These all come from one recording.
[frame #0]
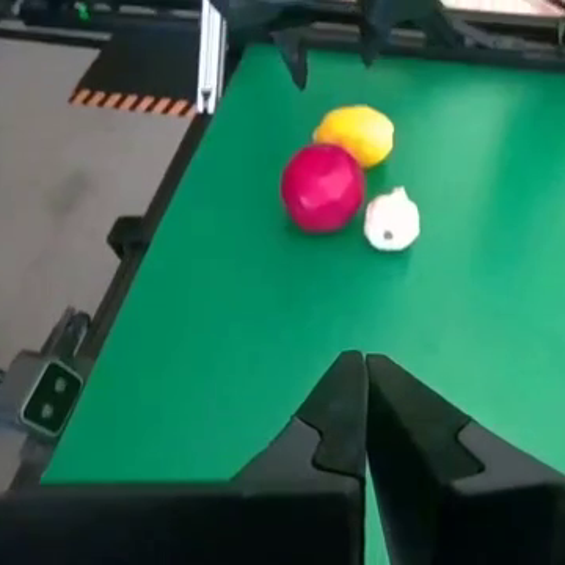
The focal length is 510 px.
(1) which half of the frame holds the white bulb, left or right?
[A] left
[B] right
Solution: B
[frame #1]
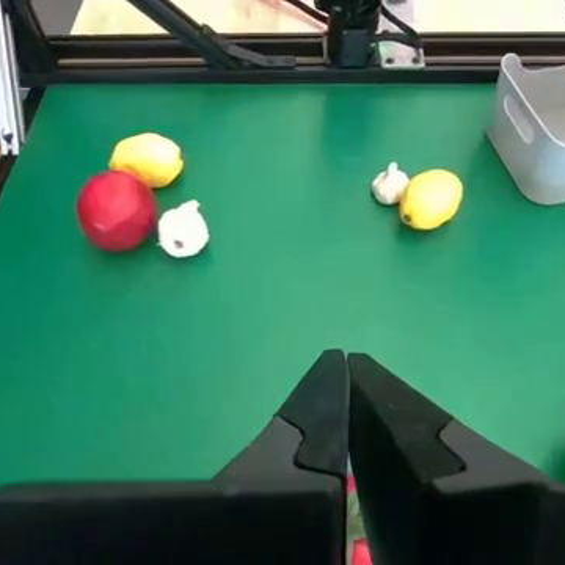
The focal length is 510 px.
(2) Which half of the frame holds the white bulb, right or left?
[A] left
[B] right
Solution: A
